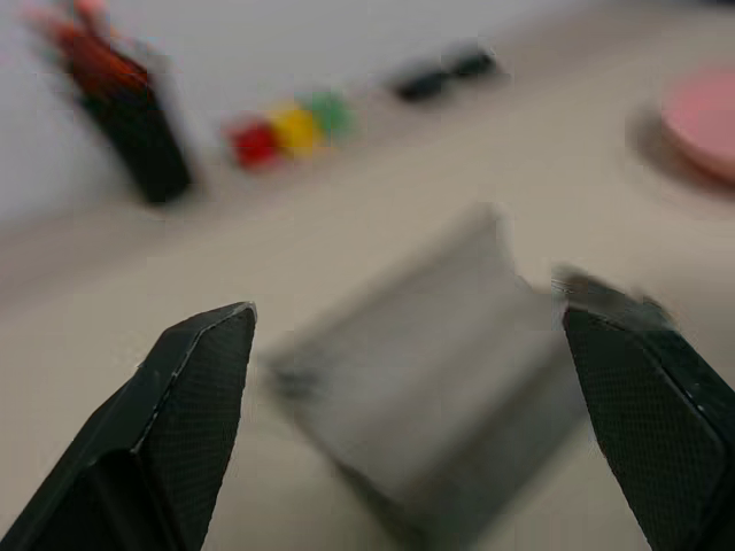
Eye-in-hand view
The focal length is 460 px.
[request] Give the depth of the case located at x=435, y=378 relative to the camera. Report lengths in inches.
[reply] 9.0in
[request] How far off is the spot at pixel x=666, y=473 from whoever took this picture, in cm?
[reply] 6.7cm
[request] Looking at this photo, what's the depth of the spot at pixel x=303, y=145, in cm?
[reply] 49.4cm
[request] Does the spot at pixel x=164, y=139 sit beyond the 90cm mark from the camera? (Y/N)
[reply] N
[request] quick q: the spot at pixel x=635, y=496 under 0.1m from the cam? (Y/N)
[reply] Y
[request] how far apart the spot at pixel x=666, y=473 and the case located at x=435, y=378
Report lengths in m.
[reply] 0.163m
